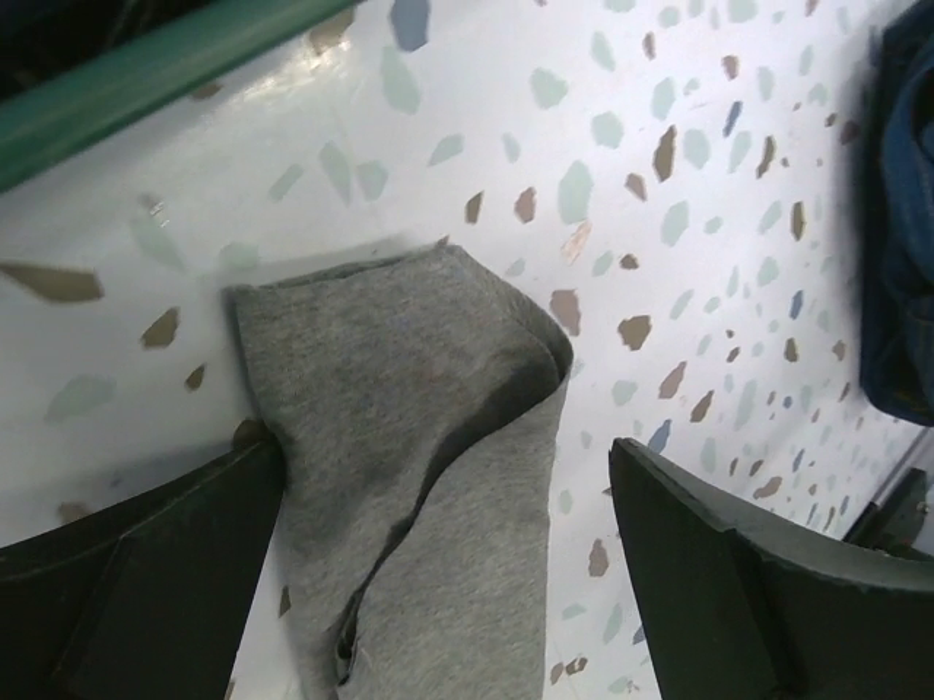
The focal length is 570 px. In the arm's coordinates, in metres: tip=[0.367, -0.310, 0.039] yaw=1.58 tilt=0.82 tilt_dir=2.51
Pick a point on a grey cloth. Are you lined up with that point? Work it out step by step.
Grey cloth: pixel (406, 375)
Where the gripper would land, going straight down: (408, 425)
Offset right in the image ≈ -0.001 m
Offset up in the image ≈ 0.015 m
Image right, in the arm's axes = (cos(yaw), sin(yaw)) = (cos(1.58), sin(1.58)) = (-0.009, 1.000)
Image up, in the arm's axes = (-sin(yaw), cos(yaw)) = (-1.000, -0.009)
Move = offset right * image right + offset up * image up = -0.001 * (-0.009, 1.000) + 0.015 * (-1.000, -0.009) = (-0.015, -0.001) m
New position = tip + move = (0.367, -0.310) + (-0.015, -0.001) = (0.352, -0.311) m
Length of the move = sqrt((-0.015)^2 + (-0.001)^2) = 0.015 m
Lined up (within 0.02 m)? 0.015 < 0.02, so yes
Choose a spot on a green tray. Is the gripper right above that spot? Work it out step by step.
Green tray: pixel (69, 113)
Where the gripper would land, going straight down: (408, 425)
Offset right in the image ≈ -0.072 m
Offset up in the image ≈ 0.076 m
Image right, in the arm's axes = (cos(yaw), sin(yaw)) = (cos(1.58), sin(1.58)) = (-0.009, 1.000)
Image up, in the arm's axes = (-sin(yaw), cos(yaw)) = (-1.000, -0.009)
Move = offset right * image right + offset up * image up = -0.072 * (-0.009, 1.000) + 0.076 * (-1.000, -0.009) = (-0.075, -0.073) m
New position = tip + move = (0.367, -0.310) + (-0.075, -0.073) = (0.292, -0.383) m
Length of the move = sqrt((-0.075)^2 + (-0.073)^2) = 0.105 m
Lined up (within 0.02 m)? 0.105 >= 0.02, so no
